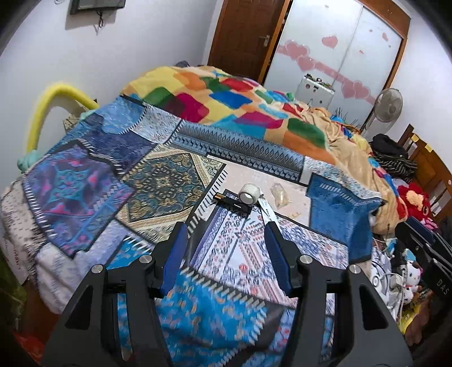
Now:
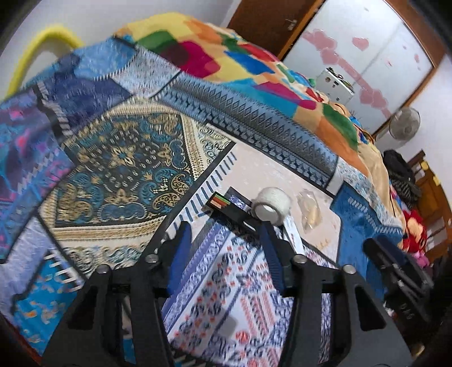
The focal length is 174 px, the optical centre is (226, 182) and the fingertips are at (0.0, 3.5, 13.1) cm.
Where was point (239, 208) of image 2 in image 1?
[232, 198]
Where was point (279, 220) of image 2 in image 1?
[253, 201]
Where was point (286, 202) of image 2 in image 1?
[255, 190]
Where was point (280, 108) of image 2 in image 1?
[254, 133]
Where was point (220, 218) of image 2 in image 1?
[222, 204]
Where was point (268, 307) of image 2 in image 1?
[257, 251]
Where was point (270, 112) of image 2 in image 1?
[247, 138]
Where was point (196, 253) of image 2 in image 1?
[211, 222]
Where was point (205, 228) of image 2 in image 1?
[214, 210]
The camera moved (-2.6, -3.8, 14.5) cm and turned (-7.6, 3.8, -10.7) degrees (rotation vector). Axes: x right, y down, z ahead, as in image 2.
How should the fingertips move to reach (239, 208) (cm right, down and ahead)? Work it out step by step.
In image 1: (232, 198)
Lens distortion: small
Corrected for the turn = (232, 198) rotated by (7.6, -3.8, 10.7) degrees = (220, 175)
Parallax in y = 175 − 208 = -33 px
Pixels from centre = 175 − 182 = -7 px
Depth = (focal length × move down − pixels from centre × move ahead) / parallax = (174 × (-3.8) − (-7) × 14.5) / (-33) = (-661.2 − (-101.5)) / (-33) = -559.7 / (-33) = 17.0 cm
Right of the camera = (x − centre x) × depth / focal length = (239 − 226) × 17.0 / 174 = 1.3 cm
Down from the camera = (y − centre y) × depth / focal length = (208 − 182) × 17.0 / 174 = 2.5 cm
Offset = (right, down, depth) − fingertips = (1.3, 2.5, 17.0) − (0.0, 3.5, 13.1) = (1.3, -1.0, 3.9) cm
Would the fingertips close on that exact spot? no
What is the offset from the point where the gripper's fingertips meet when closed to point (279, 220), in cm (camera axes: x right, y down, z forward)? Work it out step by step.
In image 1: (253, 201)
Lens distortion: small
Corrected for the turn = (253, 201) rotated by (7.6, -3.8, 10.7) degrees = (239, 181)
Parallax in x = 239 − 279 = -40 px
Pixels from centre = 239 − 226 = 13 px
Depth = (focal length × move right − pixels from centre × move ahead) / parallax = (174 × (-2.6) − 13 × 14.5) / (-40) = (-452.4 − 188.5) / (-40) = -640.9 / (-40) = 16.0 cm
Right of the camera ≈ 5.1 cm
Down from the camera ≈ 3.7 cm
Offset = (right, down, depth) − fingertips = (5.1, 3.7, 16.0) − (0.0, 3.5, 13.1) = (5.1, 0.2, 2.9) cm
Would the fingertips close on that exact spot? no
